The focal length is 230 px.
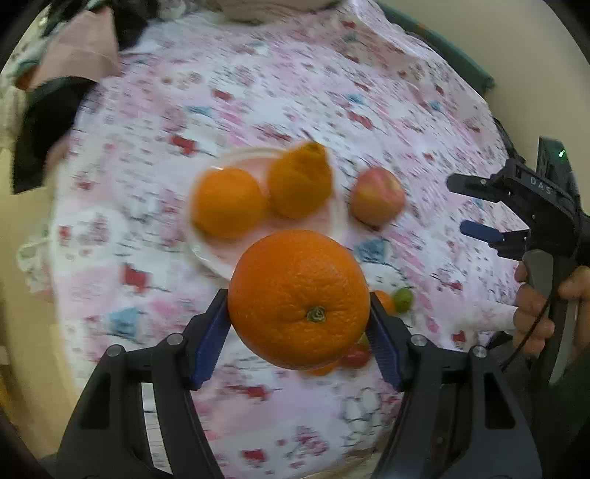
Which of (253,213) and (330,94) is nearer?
(253,213)

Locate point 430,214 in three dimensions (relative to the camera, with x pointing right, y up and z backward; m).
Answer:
(0.235, 0.038, -0.347)

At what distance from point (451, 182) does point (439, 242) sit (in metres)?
0.206

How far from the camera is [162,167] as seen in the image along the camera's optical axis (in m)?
0.274

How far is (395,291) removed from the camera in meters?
0.277

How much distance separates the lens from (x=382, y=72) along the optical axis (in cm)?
53.4

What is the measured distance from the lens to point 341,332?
81mm

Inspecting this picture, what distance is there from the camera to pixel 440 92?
498mm

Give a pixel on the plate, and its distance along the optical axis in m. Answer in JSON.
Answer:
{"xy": [207, 254], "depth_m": 0.230}

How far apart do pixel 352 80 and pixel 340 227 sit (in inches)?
17.11

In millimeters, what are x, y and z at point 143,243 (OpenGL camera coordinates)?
(-186, -9, -231)

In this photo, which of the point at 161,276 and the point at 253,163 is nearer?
the point at 161,276

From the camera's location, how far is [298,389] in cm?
20.7

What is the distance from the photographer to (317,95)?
40.7cm

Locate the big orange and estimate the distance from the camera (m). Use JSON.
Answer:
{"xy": [298, 299], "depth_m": 0.079}

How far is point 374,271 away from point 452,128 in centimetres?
56.3

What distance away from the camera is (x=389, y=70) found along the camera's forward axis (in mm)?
523

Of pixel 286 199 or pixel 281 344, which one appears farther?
pixel 286 199

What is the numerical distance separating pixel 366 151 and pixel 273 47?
42.4 cm
